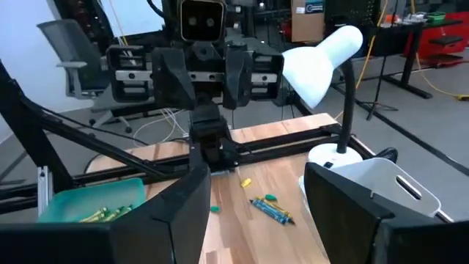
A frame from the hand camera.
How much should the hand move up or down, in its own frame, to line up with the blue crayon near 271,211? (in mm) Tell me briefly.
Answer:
Go 263 millimeters down.
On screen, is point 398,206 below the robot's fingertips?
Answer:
Yes.
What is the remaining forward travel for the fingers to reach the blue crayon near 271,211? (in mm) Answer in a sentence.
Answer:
Along where the gripper points, the separation between its tips and the blue crayon near 271,211 is 297 millimeters.
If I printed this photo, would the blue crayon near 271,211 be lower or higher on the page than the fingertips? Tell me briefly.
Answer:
The blue crayon near 271,211 is lower in the photo.
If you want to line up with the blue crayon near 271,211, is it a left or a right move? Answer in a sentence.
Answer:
To reach the blue crayon near 271,211, the hand has to go right.
